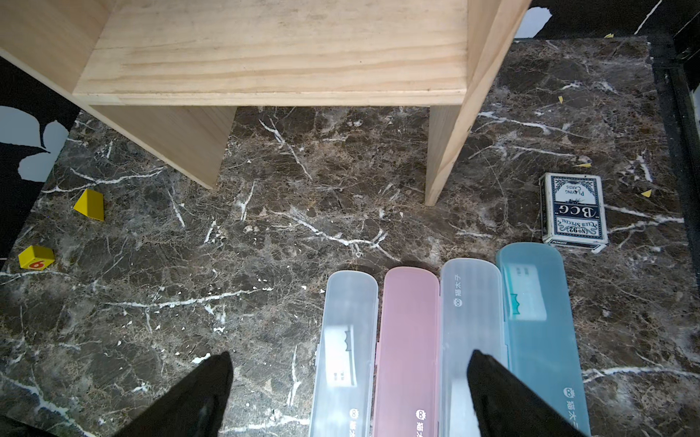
**Would you say the end effector should go up or down, in its camera view, to point directly at the pink case at pixel column 407, row 398?**
Down

**I need to know whether the light blue case at pixel column 540, row 335 is less than 800 millimetres from the hand's fingertips. (Y/N)**
Y

**Along the approach axis only, how far from the fingertips to the pink case at pixel column 407, row 398?**
Approximately 120 millimetres

**The pink case at pixel column 407, row 398 left of the gripper? (Y/N)**
N

